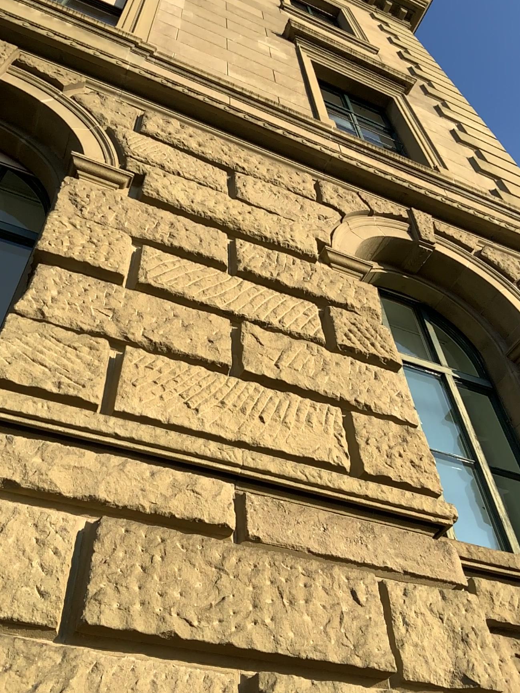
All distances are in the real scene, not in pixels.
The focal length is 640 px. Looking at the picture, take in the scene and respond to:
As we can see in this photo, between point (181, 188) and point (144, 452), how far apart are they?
255 cm

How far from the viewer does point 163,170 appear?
192 inches

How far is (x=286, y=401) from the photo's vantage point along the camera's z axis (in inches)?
138

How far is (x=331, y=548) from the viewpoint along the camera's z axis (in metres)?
2.93

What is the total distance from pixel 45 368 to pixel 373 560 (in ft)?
5.74

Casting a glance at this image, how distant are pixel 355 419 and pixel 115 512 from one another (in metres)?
1.55

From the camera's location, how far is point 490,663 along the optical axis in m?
2.77

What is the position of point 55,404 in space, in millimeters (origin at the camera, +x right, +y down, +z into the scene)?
(-903, 256, 2821)

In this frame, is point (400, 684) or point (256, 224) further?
point (256, 224)

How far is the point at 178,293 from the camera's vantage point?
3818 mm

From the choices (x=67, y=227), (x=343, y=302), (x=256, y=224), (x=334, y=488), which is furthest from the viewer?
(x=256, y=224)

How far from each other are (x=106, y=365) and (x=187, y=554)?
1043 millimetres

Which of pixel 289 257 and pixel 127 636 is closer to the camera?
pixel 127 636

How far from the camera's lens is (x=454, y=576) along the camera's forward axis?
3.12 metres

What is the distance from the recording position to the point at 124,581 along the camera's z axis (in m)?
2.32

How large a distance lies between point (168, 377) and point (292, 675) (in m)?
1.48

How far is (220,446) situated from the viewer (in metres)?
3.08

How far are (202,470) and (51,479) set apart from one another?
0.69 m

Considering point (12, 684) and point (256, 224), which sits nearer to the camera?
point (12, 684)

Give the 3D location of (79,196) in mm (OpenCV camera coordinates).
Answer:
(-1162, -959, 4095)

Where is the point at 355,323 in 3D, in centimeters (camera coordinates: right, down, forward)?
(66, -16, 442)

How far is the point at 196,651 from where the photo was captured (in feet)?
7.60

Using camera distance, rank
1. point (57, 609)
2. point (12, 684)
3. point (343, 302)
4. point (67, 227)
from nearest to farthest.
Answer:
1. point (12, 684)
2. point (57, 609)
3. point (67, 227)
4. point (343, 302)
